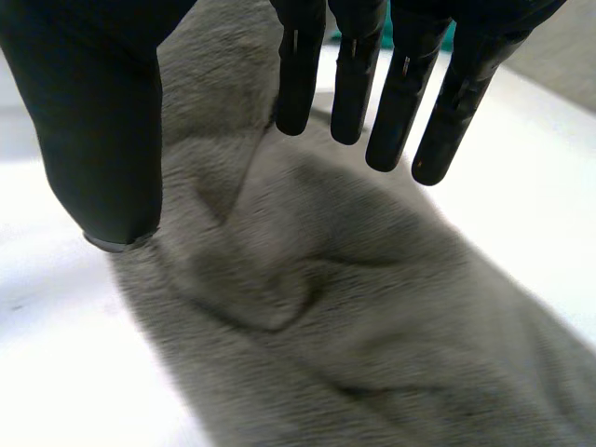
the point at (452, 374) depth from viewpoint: 213 mm
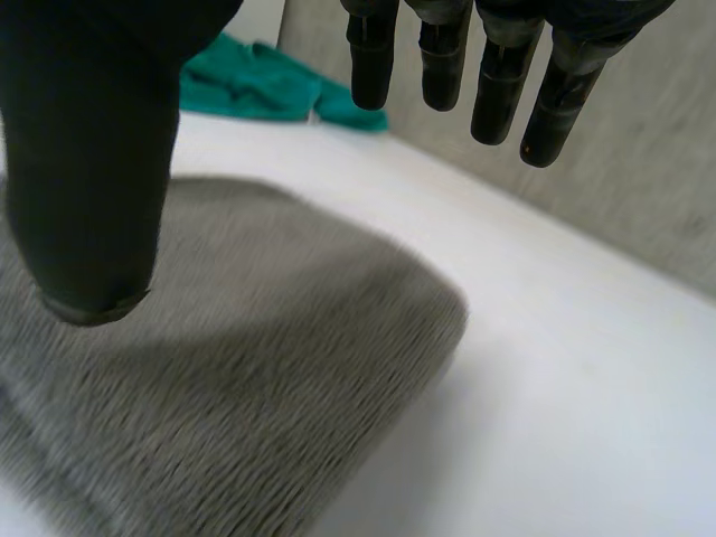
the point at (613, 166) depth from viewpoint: 574 mm
